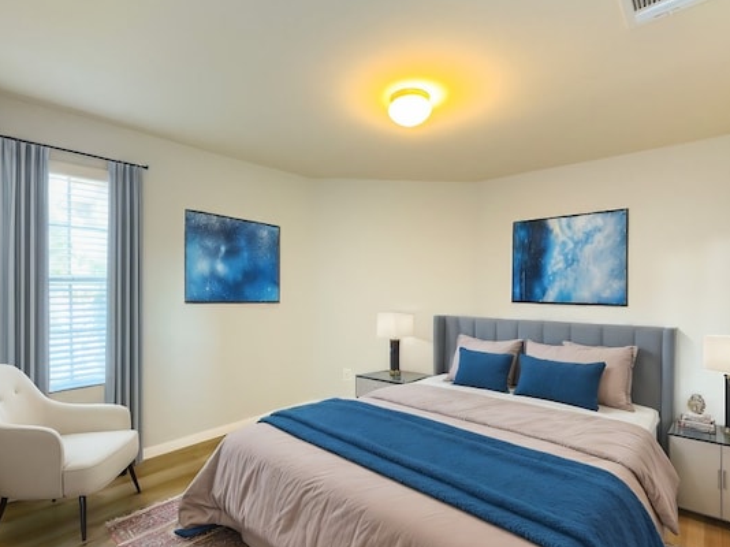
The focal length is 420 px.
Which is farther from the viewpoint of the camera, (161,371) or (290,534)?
(161,371)

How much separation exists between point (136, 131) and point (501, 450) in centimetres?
344

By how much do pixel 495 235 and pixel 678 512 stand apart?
2597 millimetres

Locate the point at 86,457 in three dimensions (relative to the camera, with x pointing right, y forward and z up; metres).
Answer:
(-1.58, 2.32, -1.04)

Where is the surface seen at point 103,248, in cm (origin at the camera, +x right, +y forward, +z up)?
(-197, 315, 19)

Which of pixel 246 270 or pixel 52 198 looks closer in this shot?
pixel 52 198

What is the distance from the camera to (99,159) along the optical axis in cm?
312

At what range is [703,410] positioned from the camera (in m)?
2.89

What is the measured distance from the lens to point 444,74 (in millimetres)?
2289

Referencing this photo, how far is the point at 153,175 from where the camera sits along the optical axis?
136 inches

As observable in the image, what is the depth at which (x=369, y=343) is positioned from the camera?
453cm

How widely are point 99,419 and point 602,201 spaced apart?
418cm

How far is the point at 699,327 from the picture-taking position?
119 inches

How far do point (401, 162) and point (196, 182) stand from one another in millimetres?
1859

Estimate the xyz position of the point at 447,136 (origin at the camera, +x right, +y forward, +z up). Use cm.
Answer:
(63, 321, 104)

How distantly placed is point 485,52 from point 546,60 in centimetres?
32

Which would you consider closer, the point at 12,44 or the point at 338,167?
the point at 12,44

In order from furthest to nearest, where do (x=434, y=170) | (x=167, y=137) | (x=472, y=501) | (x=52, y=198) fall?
(x=434, y=170) → (x=167, y=137) → (x=52, y=198) → (x=472, y=501)

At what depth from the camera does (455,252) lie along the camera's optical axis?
4363 millimetres

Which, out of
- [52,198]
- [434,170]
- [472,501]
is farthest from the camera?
[434,170]

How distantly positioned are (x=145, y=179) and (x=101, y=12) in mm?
1686

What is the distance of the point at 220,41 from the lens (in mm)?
2042

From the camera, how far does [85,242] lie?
3.07 meters
